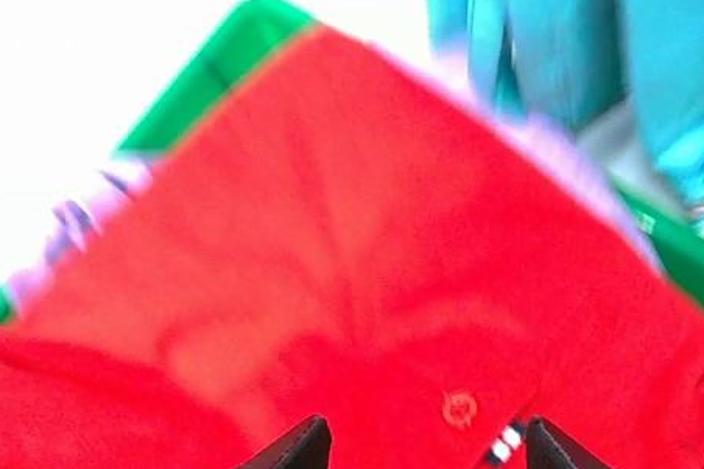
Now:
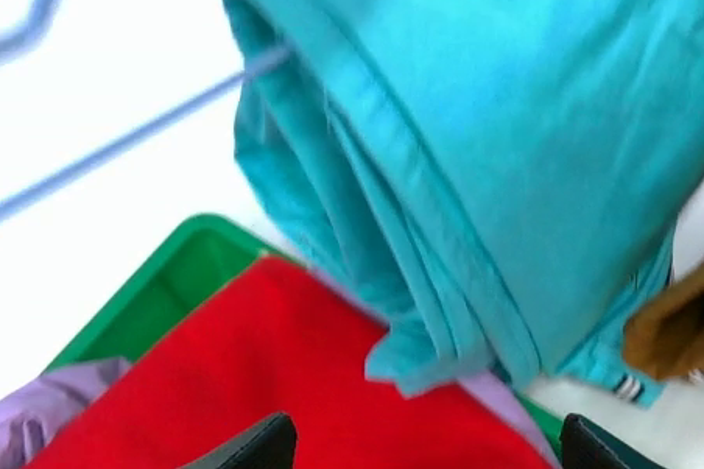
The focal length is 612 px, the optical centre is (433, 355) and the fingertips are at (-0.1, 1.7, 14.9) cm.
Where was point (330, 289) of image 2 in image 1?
[388, 61]
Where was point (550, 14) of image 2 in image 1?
out of view
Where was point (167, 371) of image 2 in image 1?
[208, 159]
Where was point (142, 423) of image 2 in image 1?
[182, 212]
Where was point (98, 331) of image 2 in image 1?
[155, 120]
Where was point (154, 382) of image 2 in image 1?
[196, 171]
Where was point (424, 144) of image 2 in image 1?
out of view
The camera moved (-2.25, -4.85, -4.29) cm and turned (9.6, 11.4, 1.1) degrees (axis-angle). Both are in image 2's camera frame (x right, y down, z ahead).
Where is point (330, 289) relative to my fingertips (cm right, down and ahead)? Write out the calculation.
Match in image 1: (388, 61)
Lens distortion: small
With the camera's turn undone = (388, 61) rotated by (-9.6, -11.4, -1.1) degrees = (264, 173)
Shift in y = 173 − 289 = -116 px
Pixels from centre = 173 − 355 = -182 px
Depth = (focal length × move down − pixels from centre × move ahead) / shift = (612 × (-4.85) − (-182) × (-4.29)) / (-116) = (-2968.2 − 780.78) / (-116) = -3748.98 / (-116) = 32.3 cm
Right of the camera = (x − centre x) × depth / focal length = (330 − 433) × 32.3 / 612 = -5.4 cm
Down from the camera = (y − centre y) × depth / focal length = (289 − 355) × 32.3 / 612 = -3.5 cm
Offset = (right, down, depth) − fingertips = (-5.4, -3.5, 32.3) − (-0.1, 1.7, 14.9) = (-5.3, -5.2, 17.4) cm
Is that point where the fingertips would close? no
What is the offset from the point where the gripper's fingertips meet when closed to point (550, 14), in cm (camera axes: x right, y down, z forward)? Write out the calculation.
Match in image 1: out of view, so can't triangulate
Depth by eye ≈ 21.1 cm
Right of the camera ≈ 4.1 cm
Down from the camera ≈ -11.9 cm
Offset = (right, down, depth) − fingertips = (4.1, -11.9, 21.1) − (-0.1, 1.7, 14.9) = (4.2, -13.6, 6.2) cm
Is that point where the fingertips would close? no
